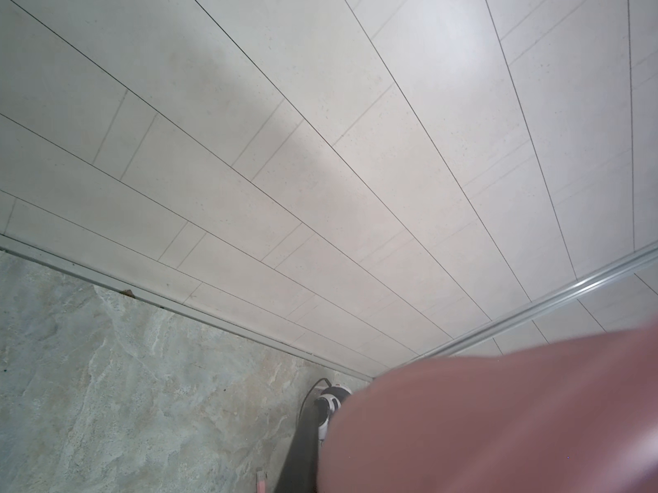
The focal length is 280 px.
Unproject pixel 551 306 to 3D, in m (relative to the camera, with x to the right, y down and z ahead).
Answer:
(0.644, 0.166, 0.822)

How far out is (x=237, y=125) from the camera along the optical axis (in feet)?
1.32

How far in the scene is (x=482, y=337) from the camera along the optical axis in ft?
2.97

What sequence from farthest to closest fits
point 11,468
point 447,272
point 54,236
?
point 447,272 → point 54,236 → point 11,468

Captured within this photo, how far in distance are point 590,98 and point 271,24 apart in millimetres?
481

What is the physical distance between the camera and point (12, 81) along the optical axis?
32.4 centimetres

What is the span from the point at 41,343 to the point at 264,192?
397 mm

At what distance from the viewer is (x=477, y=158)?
0.50 meters

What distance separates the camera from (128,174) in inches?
16.50

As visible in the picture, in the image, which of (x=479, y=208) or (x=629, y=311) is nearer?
(x=479, y=208)

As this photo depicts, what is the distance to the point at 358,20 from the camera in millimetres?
348

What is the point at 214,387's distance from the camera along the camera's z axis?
1.809 ft

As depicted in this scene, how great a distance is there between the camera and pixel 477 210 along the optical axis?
0.58 metres

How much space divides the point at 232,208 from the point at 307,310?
34.9 cm

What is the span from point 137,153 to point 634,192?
36.66 inches

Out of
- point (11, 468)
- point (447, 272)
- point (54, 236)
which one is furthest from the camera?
point (447, 272)

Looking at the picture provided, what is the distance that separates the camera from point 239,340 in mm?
665

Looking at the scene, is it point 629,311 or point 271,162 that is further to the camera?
point 629,311

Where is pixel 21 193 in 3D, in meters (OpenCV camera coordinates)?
(-0.470, -0.076, 0.406)

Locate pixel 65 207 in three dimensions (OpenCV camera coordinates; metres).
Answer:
(-0.427, -0.059, 0.432)

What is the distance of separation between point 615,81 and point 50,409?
92.4cm

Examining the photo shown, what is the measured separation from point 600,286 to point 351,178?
786 millimetres

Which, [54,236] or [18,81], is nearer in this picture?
[18,81]
